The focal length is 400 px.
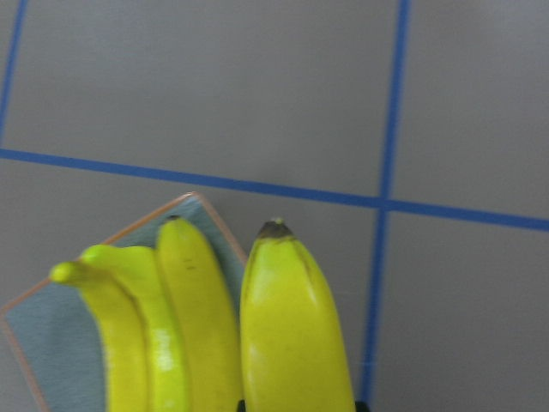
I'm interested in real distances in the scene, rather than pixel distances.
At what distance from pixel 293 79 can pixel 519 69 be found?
0.661 feet

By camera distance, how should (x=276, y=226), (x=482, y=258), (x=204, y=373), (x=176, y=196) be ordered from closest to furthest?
(x=276, y=226) < (x=204, y=373) < (x=482, y=258) < (x=176, y=196)

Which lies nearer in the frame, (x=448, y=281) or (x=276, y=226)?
(x=276, y=226)

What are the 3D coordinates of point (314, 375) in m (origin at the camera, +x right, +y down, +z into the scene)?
(0.013, 0.056, 0.134)

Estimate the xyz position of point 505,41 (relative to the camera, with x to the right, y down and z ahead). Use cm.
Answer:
(20.8, -15.0, 35.7)

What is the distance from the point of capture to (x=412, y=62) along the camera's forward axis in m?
0.366

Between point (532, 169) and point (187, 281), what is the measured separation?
0.306m

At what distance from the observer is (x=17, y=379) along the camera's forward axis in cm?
33.2

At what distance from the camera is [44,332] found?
1.095 ft

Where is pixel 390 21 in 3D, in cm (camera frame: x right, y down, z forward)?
(10.9, -17.5, 37.2)

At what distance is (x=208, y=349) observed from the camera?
0.300 metres

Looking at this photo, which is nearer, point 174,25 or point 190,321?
point 190,321

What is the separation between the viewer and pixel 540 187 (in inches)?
13.47

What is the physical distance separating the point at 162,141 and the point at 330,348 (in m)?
0.307

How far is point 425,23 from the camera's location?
1.206ft

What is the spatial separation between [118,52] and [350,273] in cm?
31.6

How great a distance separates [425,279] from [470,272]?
38mm

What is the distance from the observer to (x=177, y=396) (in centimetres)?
29.4

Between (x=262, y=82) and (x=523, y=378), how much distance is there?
0.345m

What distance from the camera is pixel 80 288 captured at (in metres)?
0.293

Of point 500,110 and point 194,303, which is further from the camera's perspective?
point 500,110

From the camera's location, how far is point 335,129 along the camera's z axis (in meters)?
0.369

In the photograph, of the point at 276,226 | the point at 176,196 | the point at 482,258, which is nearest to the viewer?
the point at 276,226
